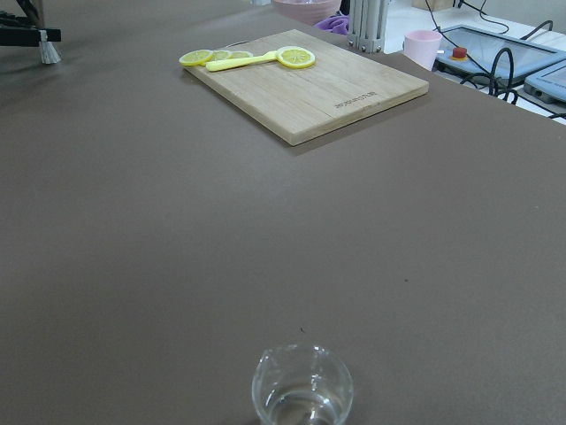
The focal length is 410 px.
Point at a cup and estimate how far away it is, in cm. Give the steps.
Position in the image: (421, 44)
Endpoints: (404, 41), (436, 52)
Span in pixels = sqrt((436 - 404)^2 + (52 - 41)^2) = 34 px
True span: about 6.9 cm
Distance from the camera = focal length * true span / span in pixels = 410 * 6.9 / 34 = 83.2 cm
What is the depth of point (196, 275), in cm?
33.9
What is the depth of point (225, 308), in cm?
31.3
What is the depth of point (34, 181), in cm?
45.3
